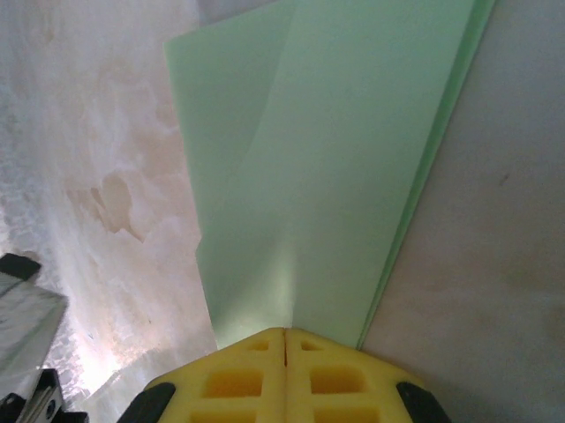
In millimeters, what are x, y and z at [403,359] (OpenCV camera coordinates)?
(25, 29, 70)

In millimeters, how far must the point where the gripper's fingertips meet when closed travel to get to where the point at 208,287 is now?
34

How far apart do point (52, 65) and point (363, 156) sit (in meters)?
0.157

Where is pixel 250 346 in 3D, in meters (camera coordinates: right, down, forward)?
(-0.007, 0.030, 0.080)

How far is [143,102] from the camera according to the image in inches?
4.34

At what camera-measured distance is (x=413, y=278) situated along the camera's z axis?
0.064m

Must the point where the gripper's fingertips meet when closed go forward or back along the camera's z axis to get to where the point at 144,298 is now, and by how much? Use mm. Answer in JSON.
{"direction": "forward", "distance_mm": 58}

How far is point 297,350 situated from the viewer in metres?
0.077

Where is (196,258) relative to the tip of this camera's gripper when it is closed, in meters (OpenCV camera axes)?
(-0.029, -0.021, 0.020)

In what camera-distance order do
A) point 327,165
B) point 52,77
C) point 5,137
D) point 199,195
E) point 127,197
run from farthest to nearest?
1. point 5,137
2. point 52,77
3. point 127,197
4. point 199,195
5. point 327,165

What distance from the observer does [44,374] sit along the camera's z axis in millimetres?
122

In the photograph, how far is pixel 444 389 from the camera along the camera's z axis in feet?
0.216

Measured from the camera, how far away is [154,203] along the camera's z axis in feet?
0.401

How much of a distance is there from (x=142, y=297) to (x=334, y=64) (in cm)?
13.1

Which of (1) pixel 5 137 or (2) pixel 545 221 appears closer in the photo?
(2) pixel 545 221

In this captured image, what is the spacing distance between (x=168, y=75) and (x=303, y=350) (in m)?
0.082

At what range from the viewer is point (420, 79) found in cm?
5.4

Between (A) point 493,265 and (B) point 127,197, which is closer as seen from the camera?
(A) point 493,265

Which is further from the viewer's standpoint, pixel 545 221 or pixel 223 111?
pixel 223 111

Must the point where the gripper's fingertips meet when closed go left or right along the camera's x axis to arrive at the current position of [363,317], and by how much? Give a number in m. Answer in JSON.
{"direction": "right", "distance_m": 0.017}

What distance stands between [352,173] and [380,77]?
0.058 ft

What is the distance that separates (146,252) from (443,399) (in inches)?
4.43

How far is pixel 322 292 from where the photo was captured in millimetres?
80

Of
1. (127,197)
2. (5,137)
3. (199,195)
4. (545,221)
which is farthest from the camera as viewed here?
(5,137)

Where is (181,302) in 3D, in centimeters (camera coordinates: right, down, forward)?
(-3.8, 3.3, 12.9)

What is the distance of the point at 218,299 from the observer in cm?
11.1

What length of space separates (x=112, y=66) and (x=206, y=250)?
0.071m
